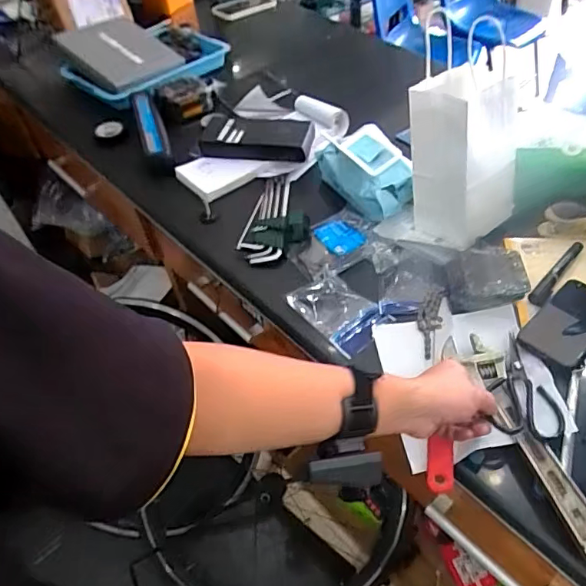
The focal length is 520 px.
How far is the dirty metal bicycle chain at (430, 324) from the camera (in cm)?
71.8
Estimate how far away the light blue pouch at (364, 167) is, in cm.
88.8
